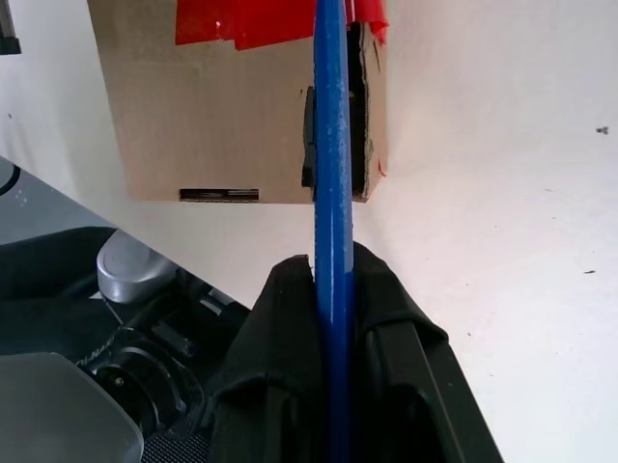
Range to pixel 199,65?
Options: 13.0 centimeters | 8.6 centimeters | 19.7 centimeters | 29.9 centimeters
13.0 centimeters
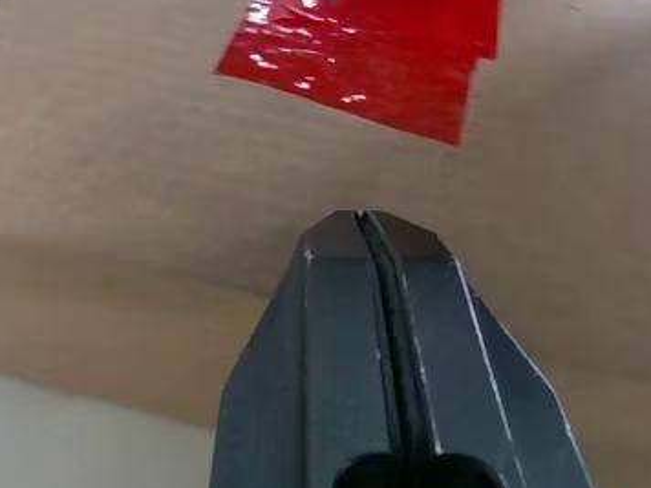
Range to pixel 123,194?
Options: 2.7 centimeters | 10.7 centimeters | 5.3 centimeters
10.7 centimeters
